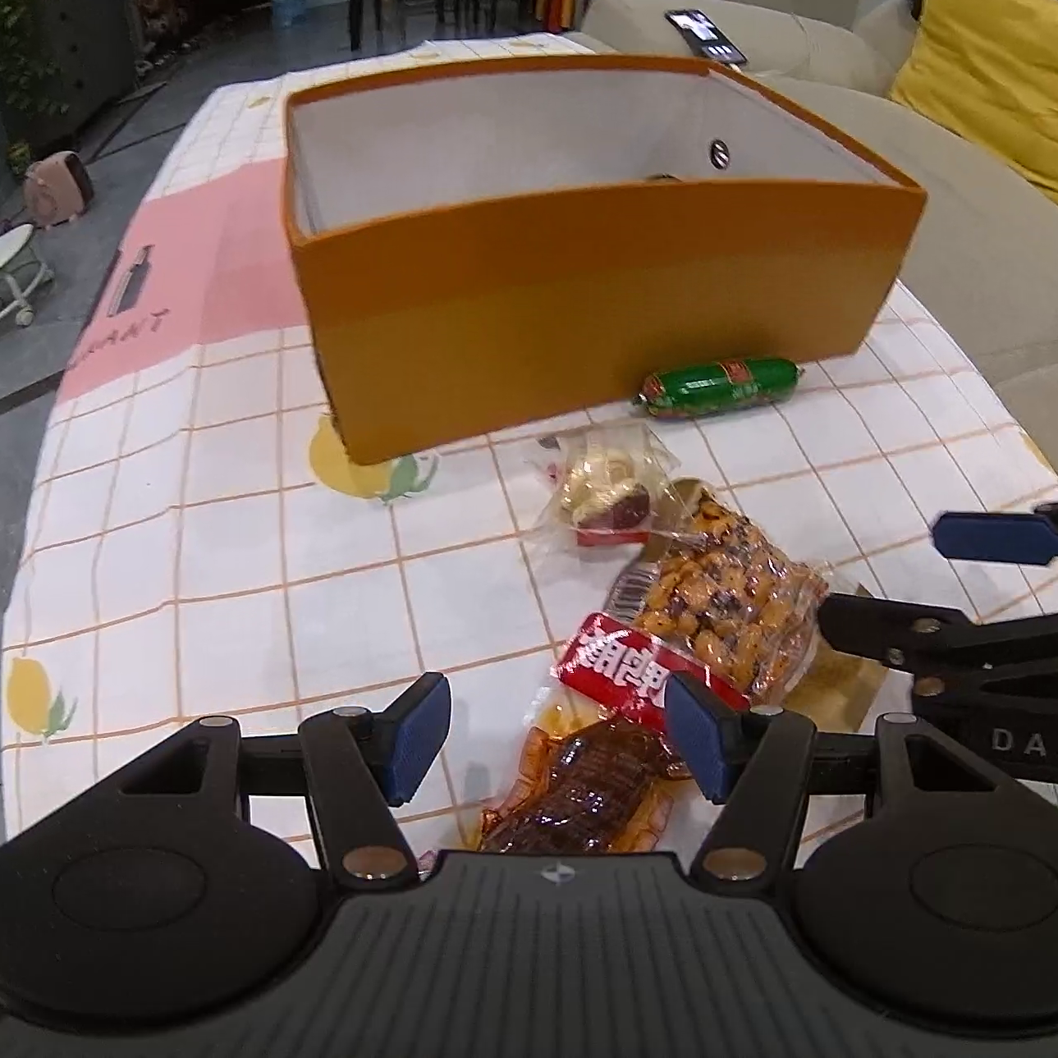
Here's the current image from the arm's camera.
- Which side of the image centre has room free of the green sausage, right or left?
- left
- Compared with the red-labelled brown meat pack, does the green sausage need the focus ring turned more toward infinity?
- yes
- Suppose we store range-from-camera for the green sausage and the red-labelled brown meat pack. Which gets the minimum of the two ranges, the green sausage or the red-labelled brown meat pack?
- the red-labelled brown meat pack
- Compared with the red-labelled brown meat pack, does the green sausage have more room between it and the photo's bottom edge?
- yes
